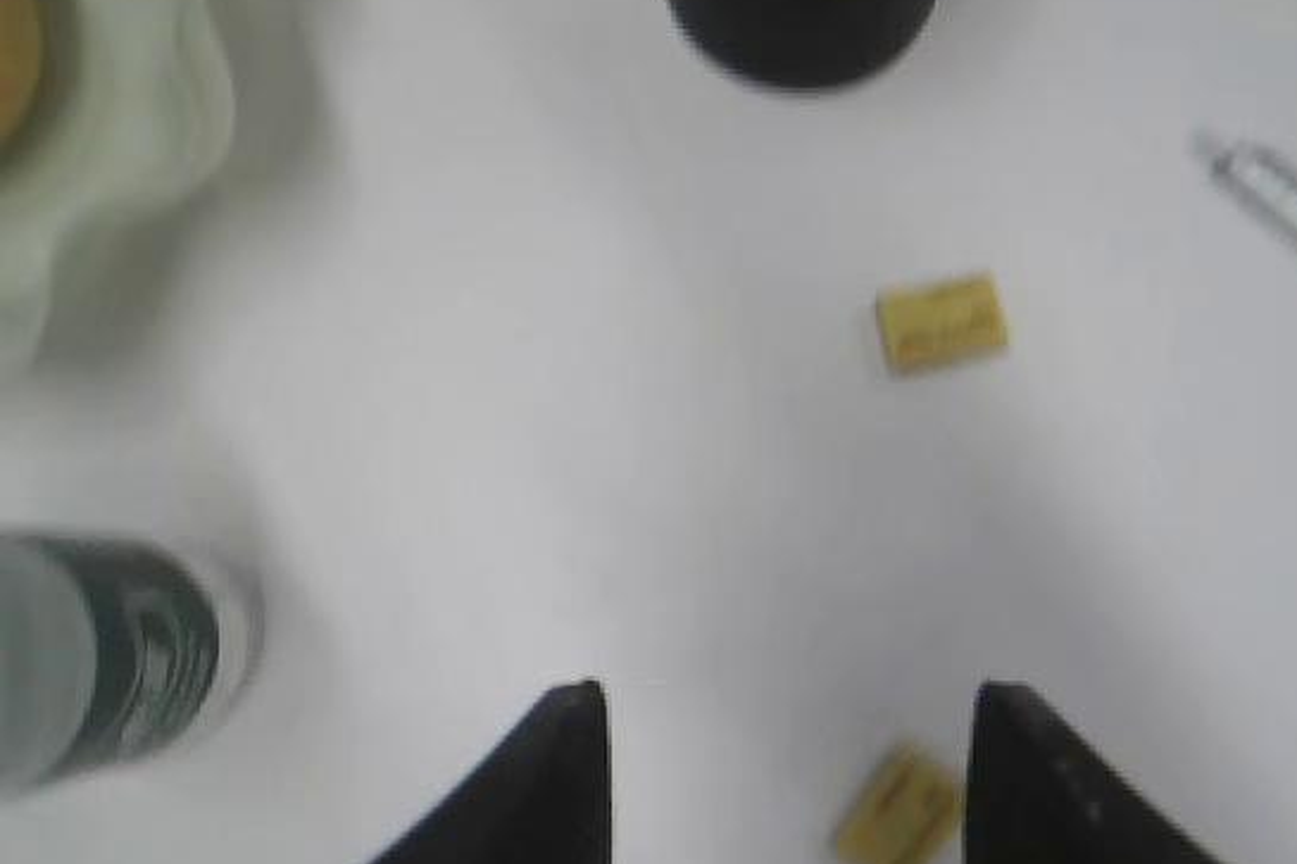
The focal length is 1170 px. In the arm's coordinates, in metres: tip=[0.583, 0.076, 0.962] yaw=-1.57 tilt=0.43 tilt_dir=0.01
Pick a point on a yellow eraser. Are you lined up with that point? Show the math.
Yellow eraser: at (896, 817)
Spot straight below the gripper: (776, 636)
Offset right in the image ≈ 0.030 m
Offset up in the image ≈ -0.043 m
Image right, in the arm's axes = (cos(yaw), sin(yaw)) = (cos(-1.57), sin(-1.57)) = (0.001, -1.000)
Image up, in the arm's axes = (-sin(yaw), cos(yaw)) = (1.000, 0.001)
Move = offset right × image right + offset up × image up = 0.030 × (0.001, -1.000) + (-0.043) × (1.000, 0.001) = (-0.043, -0.030) m
Target = tip + move = (0.583, 0.076) + (-0.043, -0.030) = (0.540, 0.046) m
Length of the move = √((-0.043)² + (-0.030)²) = 0.052 m
Lined up (within 0.02 m)? 0.052 ≥ 0.02, so no
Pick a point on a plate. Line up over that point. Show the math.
Plate: at (122, 144)
Spot straight below the gripper: (776, 636)
Offset right in the image ≈ -0.171 m
Offset up in the image ≈ 0.127 m
Image right, in the arm's axes = (cos(yaw), sin(yaw)) = (cos(-1.57), sin(-1.57)) = (0.001, -1.000)
Image up, in the arm's axes = (-sin(yaw), cos(yaw)) = (1.000, 0.001)
Move = offset right × image right + offset up × image up = -0.171 × (0.001, -1.000) + 0.127 × (1.000, 0.001) = (0.127, 0.171) m
Target = tip + move = (0.583, 0.076) + (0.127, 0.171) = (0.710, 0.247) m
Length of the move = √(0.127² + 0.171²) = 0.213 m
Lined up before moving (within 0.02 m)? 0.213 ≥ 0.02, so no
